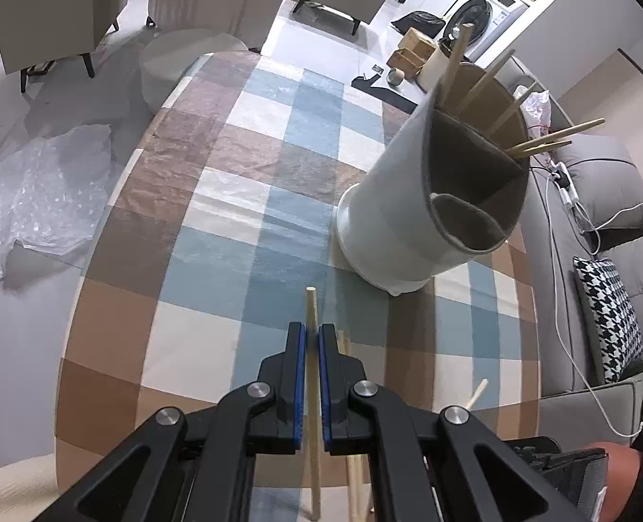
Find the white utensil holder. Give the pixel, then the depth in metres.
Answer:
(410, 218), 0.180 metres

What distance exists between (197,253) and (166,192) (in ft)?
0.20

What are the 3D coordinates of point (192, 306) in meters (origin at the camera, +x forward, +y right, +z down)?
(0.194, -0.093, 0.033)

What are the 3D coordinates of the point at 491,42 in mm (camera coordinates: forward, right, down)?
(1070, 969, -1214)

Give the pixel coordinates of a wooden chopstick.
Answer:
(311,313)

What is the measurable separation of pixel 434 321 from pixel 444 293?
0.04m

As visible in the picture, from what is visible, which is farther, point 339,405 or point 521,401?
point 521,401

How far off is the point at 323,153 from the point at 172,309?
0.22m

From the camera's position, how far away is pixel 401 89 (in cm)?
116.5

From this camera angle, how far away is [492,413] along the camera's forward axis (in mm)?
278

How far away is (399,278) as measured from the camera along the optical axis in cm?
23.4

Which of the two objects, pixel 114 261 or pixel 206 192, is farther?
pixel 206 192

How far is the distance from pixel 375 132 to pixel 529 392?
0.44 meters

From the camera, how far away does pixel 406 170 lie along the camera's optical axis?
16.9 centimetres

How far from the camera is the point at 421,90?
4.141ft

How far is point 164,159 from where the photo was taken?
0.729ft

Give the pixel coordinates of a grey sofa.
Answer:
(613,247)

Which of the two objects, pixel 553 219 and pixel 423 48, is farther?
pixel 423 48

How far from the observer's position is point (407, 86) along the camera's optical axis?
1212 millimetres

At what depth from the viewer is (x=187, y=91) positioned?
0.844 ft
